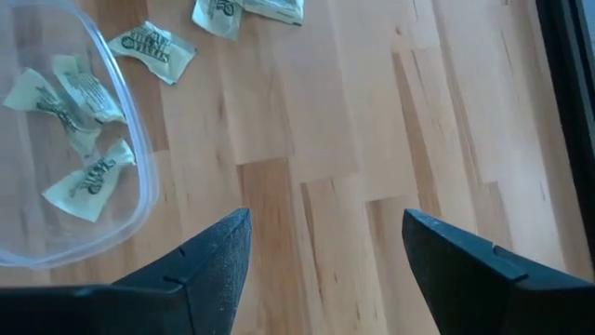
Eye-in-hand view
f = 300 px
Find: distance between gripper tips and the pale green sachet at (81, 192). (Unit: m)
0.184 metres

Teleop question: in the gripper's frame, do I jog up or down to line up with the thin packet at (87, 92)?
up

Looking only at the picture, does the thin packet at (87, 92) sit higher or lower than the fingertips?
higher

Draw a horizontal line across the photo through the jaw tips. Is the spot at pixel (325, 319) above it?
no

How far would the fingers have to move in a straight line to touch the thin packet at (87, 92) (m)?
0.190 metres

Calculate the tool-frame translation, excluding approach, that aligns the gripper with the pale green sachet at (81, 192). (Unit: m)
left by 0.160 metres / down by 0.030 metres

